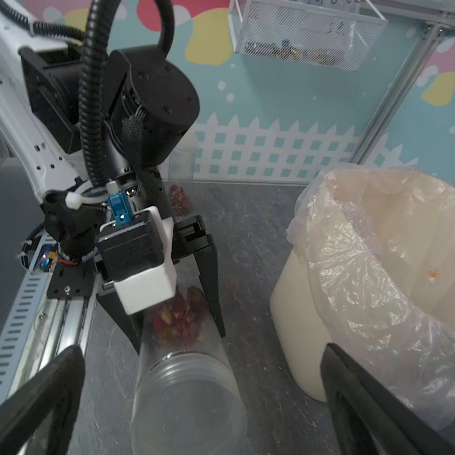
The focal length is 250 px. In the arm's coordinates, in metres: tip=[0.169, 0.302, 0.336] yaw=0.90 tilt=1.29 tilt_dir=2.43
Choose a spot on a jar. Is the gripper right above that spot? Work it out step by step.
Jar: pixel (188, 386)
Where the gripper would land: (186, 411)
Offset right in the picture ≈ -0.001 m
Offset up in the picture ≈ 0.008 m
Picture right, in the arm's axes = (cos(yaw), sin(yaw)) = (cos(0.90), sin(0.90)) = (0.622, 0.783)
Picture up, in the arm's axes = (-sin(yaw), cos(yaw)) = (-0.783, 0.622)
Move = offset right * picture right + offset up * picture up = -0.001 * (0.622, 0.783) + 0.008 * (-0.783, 0.622) = (-0.007, 0.004) m
Target = tip + move = (0.169, 0.302) + (-0.007, 0.004) = (0.162, 0.306) m
Length of the move = sqrt((-0.007)^2 + 0.004^2) = 0.008 m
Lined up (within 0.02 m)? 0.008 < 0.02, so yes
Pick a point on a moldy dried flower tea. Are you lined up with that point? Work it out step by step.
Moldy dried flower tea: pixel (180, 314)
Where the gripper would land: (186, 411)
Offset right in the picture ≈ -0.006 m
Offset up in the picture ≈ 0.064 m
Picture right, in the arm's axes = (cos(yaw), sin(yaw)) = (cos(0.90), sin(0.90)) = (0.622, 0.783)
Picture up, in the arm's axes = (-sin(yaw), cos(yaw)) = (-0.783, 0.622)
Move = offset right * picture right + offset up * picture up = -0.006 * (0.622, 0.783) + 0.064 * (-0.783, 0.622) = (-0.054, 0.035) m
Target = tip + move = (0.169, 0.302) + (-0.054, 0.035) = (0.115, 0.337) m
Length of the move = sqrt((-0.054)^2 + 0.035^2) = 0.064 m
Lined up (within 0.02 m)? 0.064 >= 0.02, so no
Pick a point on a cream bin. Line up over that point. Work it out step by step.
Cream bin: pixel (298, 314)
Where the gripper would land: (186, 411)
Offset right in the picture ≈ 0.166 m
Offset up in the picture ≈ 0.146 m
Picture right, in the arm's axes = (cos(yaw), sin(yaw)) = (cos(0.90), sin(0.90)) = (0.622, 0.783)
Picture up, in the arm's axes = (-sin(yaw), cos(yaw)) = (-0.783, 0.622)
Move = offset right * picture right + offset up * picture up = 0.166 * (0.622, 0.783) + 0.146 * (-0.783, 0.622) = (-0.011, 0.221) m
Target = tip + move = (0.169, 0.302) + (-0.011, 0.221) = (0.158, 0.523) m
Length of the move = sqrt((-0.011)^2 + 0.221^2) = 0.221 m
Lined up already (within 0.02 m)? 0.221 >= 0.02, so no
